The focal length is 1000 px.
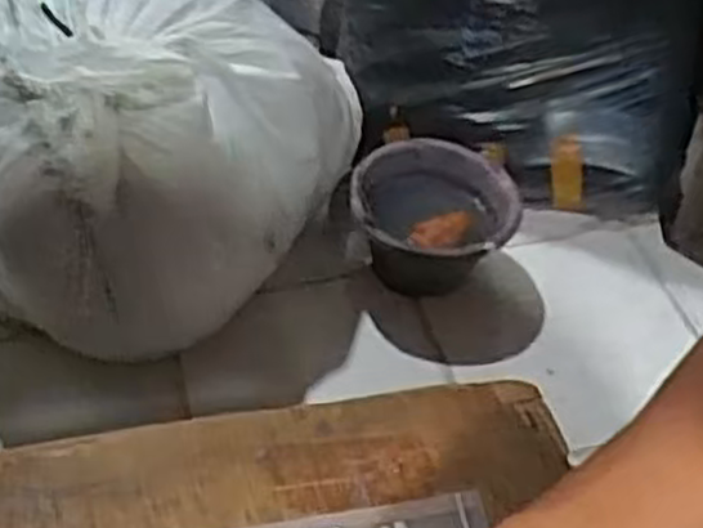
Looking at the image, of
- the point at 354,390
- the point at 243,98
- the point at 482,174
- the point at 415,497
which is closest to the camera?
the point at 415,497

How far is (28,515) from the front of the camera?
0.54 metres

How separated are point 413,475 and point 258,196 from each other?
857mm

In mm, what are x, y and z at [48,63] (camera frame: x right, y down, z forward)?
(-371, -245, 1200)

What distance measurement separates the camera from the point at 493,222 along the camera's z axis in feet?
5.65

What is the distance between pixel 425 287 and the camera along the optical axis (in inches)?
68.44

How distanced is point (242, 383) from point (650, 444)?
3.821 feet

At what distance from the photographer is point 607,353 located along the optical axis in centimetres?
161.1

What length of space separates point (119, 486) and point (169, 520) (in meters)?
0.04

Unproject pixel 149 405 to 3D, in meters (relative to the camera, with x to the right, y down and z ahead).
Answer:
(-0.309, 0.216, 1.507)

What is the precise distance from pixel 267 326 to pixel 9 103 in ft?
1.76

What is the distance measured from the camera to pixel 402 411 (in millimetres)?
605

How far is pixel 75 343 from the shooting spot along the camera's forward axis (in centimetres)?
144.3

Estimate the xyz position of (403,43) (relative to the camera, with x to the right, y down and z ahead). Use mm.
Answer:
(84, -373, 1728)

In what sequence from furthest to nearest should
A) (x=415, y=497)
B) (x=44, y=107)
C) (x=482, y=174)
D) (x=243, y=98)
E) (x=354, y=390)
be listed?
(x=482, y=174)
(x=354, y=390)
(x=243, y=98)
(x=44, y=107)
(x=415, y=497)

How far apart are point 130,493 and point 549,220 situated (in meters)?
1.33

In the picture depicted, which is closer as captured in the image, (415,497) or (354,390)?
(415,497)

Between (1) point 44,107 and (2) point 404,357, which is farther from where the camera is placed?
(2) point 404,357

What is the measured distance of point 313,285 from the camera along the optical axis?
1.70m

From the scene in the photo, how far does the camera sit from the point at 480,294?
1.74 metres

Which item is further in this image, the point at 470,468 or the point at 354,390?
the point at 354,390

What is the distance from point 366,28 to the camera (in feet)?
5.71

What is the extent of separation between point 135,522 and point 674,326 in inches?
48.72
